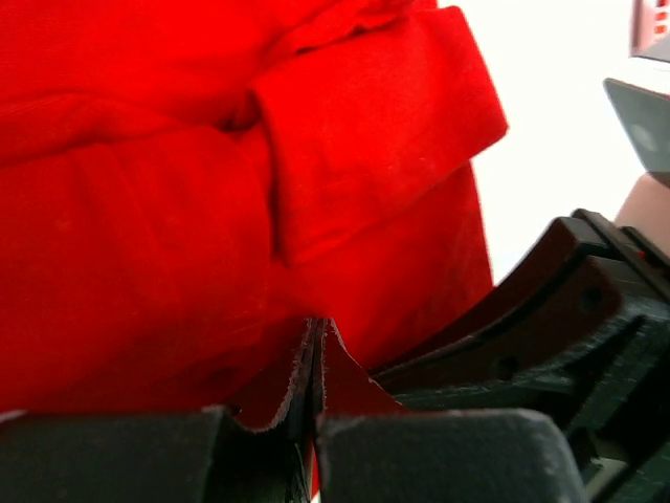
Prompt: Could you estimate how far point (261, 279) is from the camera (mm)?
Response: about 109 mm

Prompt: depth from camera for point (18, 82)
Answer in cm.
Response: about 8.5 cm

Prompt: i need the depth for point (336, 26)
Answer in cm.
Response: about 12.7 cm

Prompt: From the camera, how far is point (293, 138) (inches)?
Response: about 4.4 in

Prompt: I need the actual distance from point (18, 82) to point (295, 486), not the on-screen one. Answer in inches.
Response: about 3.8 in

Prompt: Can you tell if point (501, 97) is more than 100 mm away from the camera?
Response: yes

